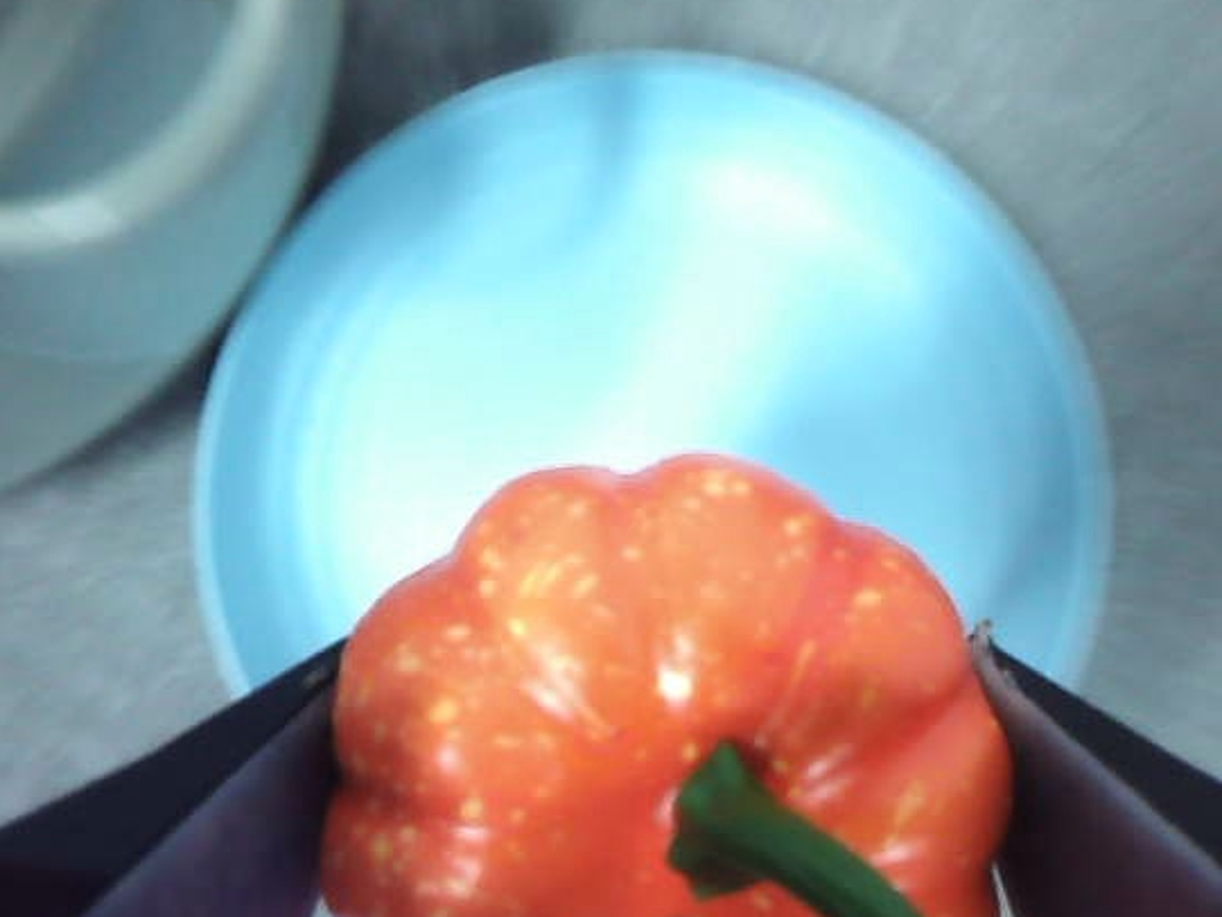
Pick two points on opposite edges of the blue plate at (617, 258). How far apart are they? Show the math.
Actual span ~ 19.7 cm
Edges: (216, 374), (1085, 365)
Span in pixels = sqrt((1085 - 216)**2 + (374 - 365)**2) = 869 px
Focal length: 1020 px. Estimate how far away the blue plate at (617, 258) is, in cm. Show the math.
Depth = focal length * actual span / span in pixels = 1020 * 19.7 / 869 = 23.1 cm
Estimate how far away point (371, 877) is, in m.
0.095
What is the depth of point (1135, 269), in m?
0.256
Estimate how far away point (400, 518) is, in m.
0.252
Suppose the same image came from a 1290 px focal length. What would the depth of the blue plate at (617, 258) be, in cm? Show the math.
Depth = focal length * actual span / span in pixels = 1290 * 19.7 / 869 = 29.2 cm
